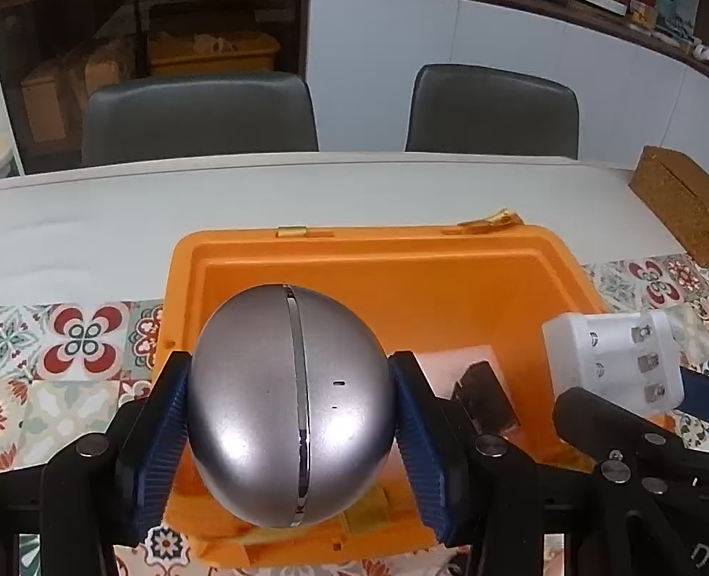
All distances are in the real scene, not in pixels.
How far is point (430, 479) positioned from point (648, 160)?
0.876 m

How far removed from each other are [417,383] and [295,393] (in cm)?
3.0

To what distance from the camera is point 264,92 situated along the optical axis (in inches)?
24.73

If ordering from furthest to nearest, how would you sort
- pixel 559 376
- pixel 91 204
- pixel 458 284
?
1. pixel 91 204
2. pixel 458 284
3. pixel 559 376

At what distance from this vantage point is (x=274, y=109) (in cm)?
64.1

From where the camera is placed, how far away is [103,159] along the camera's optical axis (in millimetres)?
596

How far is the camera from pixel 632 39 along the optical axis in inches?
44.67

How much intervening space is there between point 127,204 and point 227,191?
141mm

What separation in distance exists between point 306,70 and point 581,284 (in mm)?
915

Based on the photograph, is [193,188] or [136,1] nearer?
[193,188]

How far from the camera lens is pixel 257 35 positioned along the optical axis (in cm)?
117.1

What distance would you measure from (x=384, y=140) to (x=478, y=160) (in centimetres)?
49.9

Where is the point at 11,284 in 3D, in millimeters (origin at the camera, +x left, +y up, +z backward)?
(395, -5, -402)

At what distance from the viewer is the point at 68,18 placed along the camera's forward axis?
940 millimetres

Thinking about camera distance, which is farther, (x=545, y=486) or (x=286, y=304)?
(x=286, y=304)

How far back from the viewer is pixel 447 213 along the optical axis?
0.603 meters

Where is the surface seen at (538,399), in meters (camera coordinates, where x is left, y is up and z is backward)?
(-0.157, -0.095, -0.343)

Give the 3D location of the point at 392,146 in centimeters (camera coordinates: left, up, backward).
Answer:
(-11.4, 39.4, -120.0)

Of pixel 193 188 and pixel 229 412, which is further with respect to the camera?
pixel 193 188

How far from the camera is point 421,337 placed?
0.387 meters

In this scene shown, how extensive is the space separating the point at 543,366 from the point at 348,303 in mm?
170

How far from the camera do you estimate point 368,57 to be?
3.293 feet

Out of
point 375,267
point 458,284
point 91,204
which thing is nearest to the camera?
point 375,267
